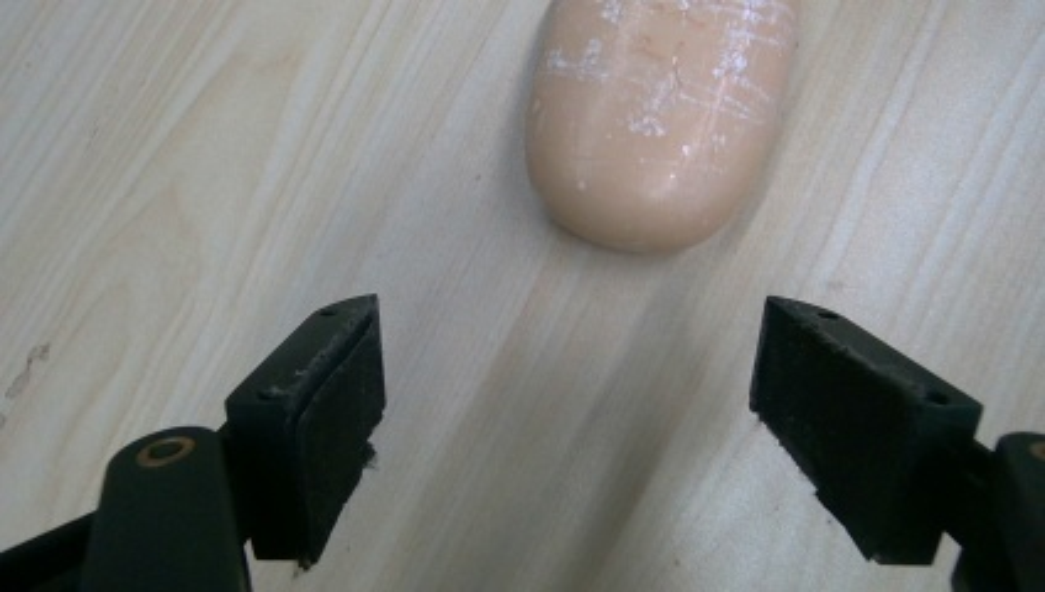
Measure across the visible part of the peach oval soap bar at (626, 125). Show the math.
Physical span ≈ 5.6 cm
Edges: (528, 125), (777, 125)
Span in pixels = 777 − 528 = 249 px
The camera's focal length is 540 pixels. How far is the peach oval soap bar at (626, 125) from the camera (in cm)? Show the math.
Depth = focal length × physical span / span in pixels = 540 × 5.6 / 249 = 12.1 cm
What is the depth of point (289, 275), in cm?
14.9
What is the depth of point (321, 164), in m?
0.152
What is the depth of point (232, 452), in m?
0.066
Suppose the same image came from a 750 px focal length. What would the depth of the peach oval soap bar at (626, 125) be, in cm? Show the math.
Depth = focal length × physical span / span in pixels = 750 × 5.6 / 249 = 16.9 cm
